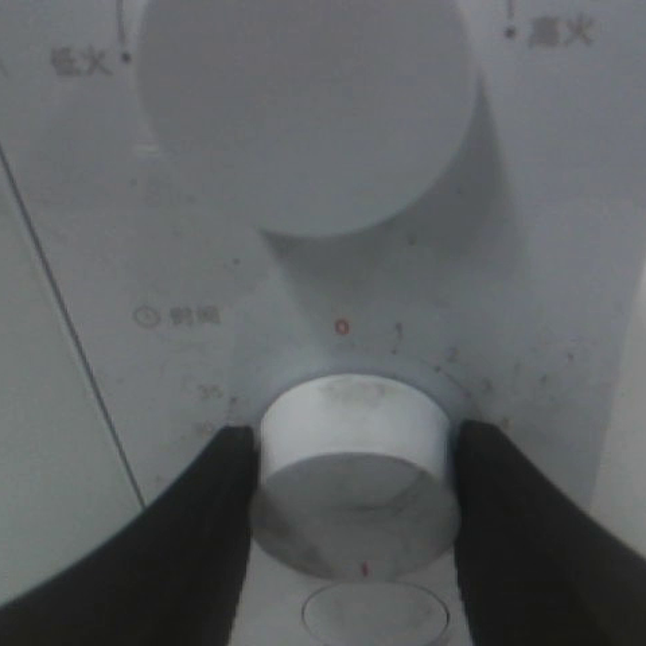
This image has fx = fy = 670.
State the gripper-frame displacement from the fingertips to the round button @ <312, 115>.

0.5 centimetres left, 6.4 centimetres up and 2.6 centimetres back to reach the round button @ <312, 115>.

